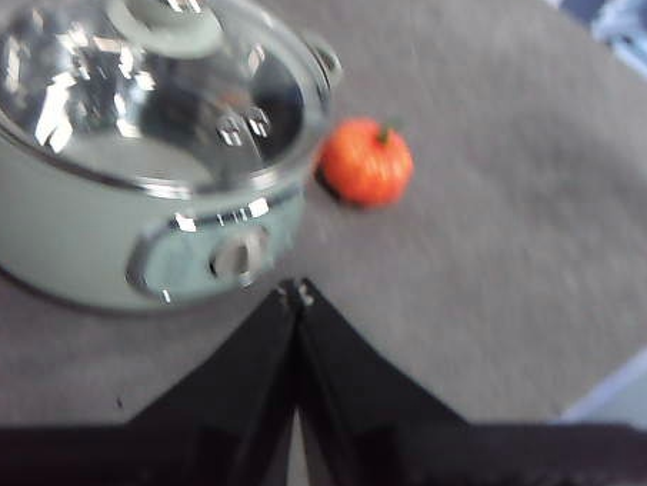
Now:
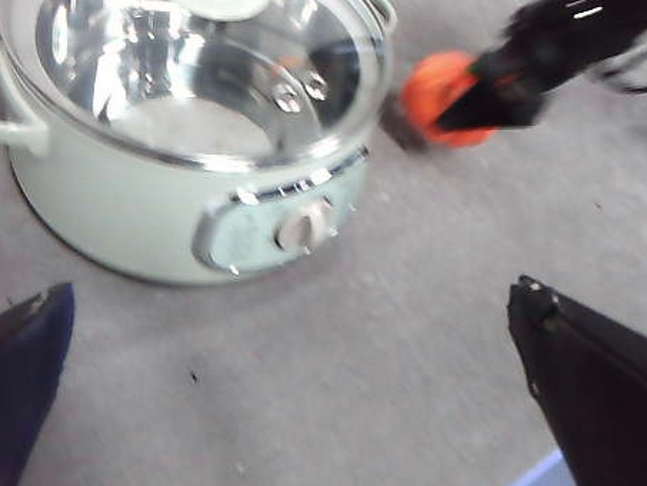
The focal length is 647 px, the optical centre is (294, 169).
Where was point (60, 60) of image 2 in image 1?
[8, 87]
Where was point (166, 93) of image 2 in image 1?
[112, 127]
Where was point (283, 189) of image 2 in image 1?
[222, 217]
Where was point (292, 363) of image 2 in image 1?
hidden
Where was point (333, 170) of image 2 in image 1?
[272, 203]
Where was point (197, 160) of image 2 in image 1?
[140, 185]
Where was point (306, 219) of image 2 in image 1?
[243, 247]
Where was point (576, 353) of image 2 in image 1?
on the gripper
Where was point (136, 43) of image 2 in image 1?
[87, 81]
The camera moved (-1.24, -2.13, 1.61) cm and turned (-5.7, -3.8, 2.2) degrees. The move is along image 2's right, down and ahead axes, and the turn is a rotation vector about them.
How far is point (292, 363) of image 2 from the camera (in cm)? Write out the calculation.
In image 1: hidden, so can't triangulate
Depth ≈ 42.4 cm
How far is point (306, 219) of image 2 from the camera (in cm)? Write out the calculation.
In image 1: (243, 247)
Lens distortion: small
With the camera's turn undone = (243, 247) rotated by (5.7, 3.8, -2.2) degrees = (288, 183)
Shift in y = 183 - 219 = -36 px
Pixels from centre = 183 - 169 = 14 px
Depth = (focal length × move down - pixels from centre × move ahead) / shift = (647 × (-2.13) - 14 × 1.61) / (-36) = (-1378.11 - 22.54) / (-36) = -1400.65 / (-36) = 38.9 cm
